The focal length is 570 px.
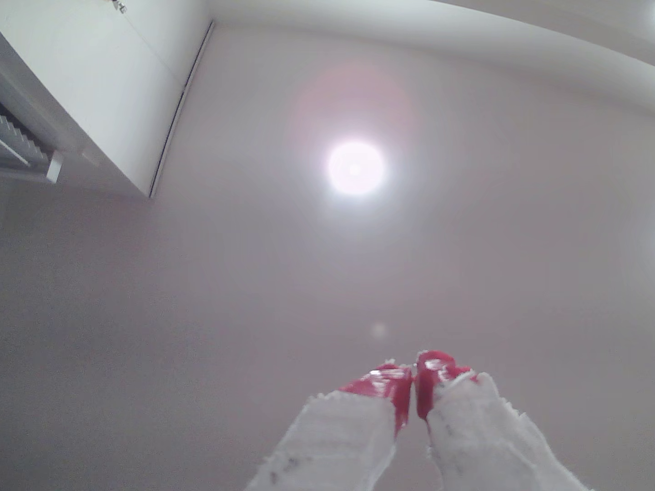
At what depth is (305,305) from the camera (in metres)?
1.284

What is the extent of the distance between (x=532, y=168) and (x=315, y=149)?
0.548m

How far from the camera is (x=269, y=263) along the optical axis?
1.304m

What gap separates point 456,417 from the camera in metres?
0.083

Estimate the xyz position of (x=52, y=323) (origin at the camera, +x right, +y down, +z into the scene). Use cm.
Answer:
(-73.2, 20.0, 129.0)

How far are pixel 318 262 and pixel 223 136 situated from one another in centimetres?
39.8

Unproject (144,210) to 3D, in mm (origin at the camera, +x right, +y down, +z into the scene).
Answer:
(-460, -89, 1334)

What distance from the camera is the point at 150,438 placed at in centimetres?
122.9

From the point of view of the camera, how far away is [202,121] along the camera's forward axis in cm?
137.2

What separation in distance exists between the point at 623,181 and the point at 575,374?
1.782ft

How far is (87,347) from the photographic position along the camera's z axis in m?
1.276

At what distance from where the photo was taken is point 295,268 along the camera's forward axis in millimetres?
1300

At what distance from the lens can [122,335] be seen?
4.198 ft

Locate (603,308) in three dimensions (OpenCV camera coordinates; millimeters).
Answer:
(695, 157, 1273)

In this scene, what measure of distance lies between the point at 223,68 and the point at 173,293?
597mm

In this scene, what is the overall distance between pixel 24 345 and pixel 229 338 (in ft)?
1.997

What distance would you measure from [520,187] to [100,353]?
1.131 metres

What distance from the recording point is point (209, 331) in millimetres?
1277
